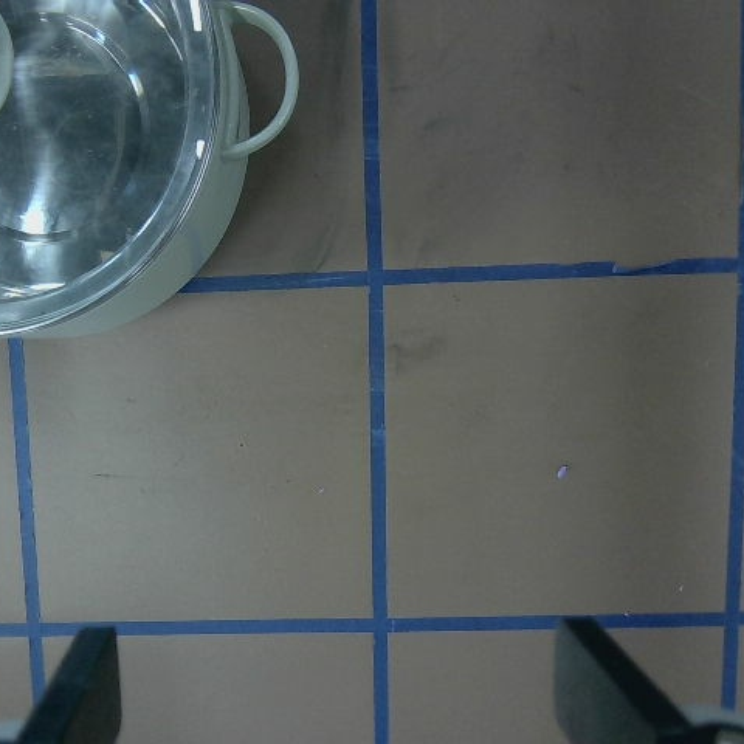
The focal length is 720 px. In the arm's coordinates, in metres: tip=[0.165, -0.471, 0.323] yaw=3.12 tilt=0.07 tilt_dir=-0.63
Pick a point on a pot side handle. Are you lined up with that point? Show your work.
Pot side handle: pixel (231, 151)
Where the gripper would land: (325, 432)
Error right in the image: about -0.043 m
Error up in the image: about 0.156 m
Image right, in the arm's axes = (cos(yaw), sin(yaw)) = (cos(3.12), sin(3.12)) = (-1.000, 0.022)
Image up, in the arm's axes = (-sin(yaw), cos(yaw)) = (-0.022, -1.000)
Move = error right * image right + error up * image up = -0.043 * (-1.000, 0.022) + 0.156 * (-0.022, -1.000) = (0.040, -0.157) m
Goal = tip + move = (0.165, -0.471) + (0.040, -0.157) = (0.205, -0.628) m
Distance to move = sqrt(0.040^2 + (-0.157)^2) = 0.162 m
Lined up (within 0.02 m)? 0.162 >= 0.02, so no
